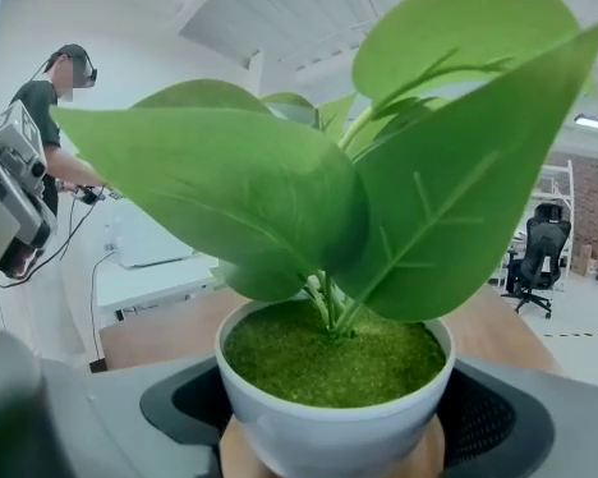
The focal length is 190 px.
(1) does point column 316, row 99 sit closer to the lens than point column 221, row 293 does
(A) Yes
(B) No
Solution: B
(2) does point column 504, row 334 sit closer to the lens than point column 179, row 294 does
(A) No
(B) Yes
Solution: B
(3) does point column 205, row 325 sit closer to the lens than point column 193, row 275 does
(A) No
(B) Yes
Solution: B
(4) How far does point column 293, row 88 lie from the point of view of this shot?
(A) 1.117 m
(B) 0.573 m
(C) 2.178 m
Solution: C
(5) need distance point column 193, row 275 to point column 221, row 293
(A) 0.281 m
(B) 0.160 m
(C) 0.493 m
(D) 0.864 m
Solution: B
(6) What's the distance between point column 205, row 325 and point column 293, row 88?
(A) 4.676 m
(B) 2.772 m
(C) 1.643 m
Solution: B
